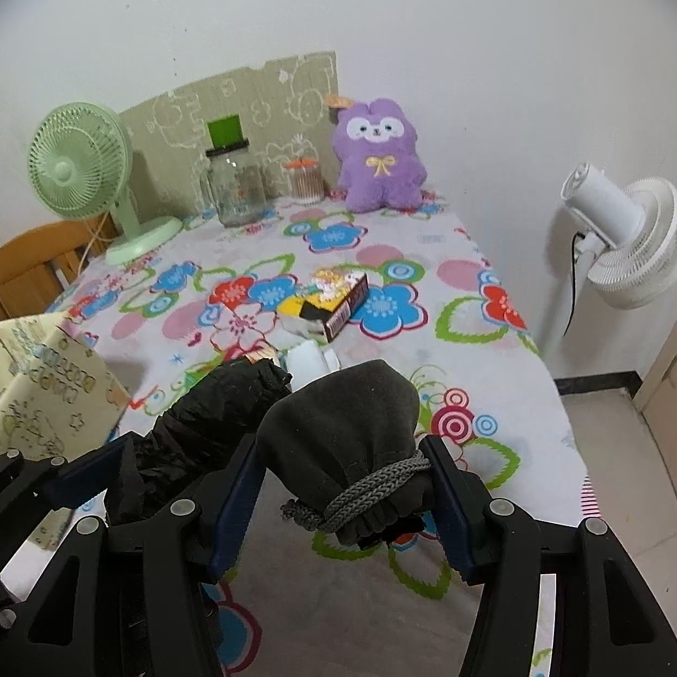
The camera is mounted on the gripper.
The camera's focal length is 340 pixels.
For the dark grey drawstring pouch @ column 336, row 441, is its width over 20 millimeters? yes
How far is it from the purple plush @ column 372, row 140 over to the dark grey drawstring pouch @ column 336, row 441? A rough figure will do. 494 millimeters
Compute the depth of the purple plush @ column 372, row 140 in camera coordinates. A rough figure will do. 438 millimeters
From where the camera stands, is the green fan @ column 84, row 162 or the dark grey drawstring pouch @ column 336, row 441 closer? the dark grey drawstring pouch
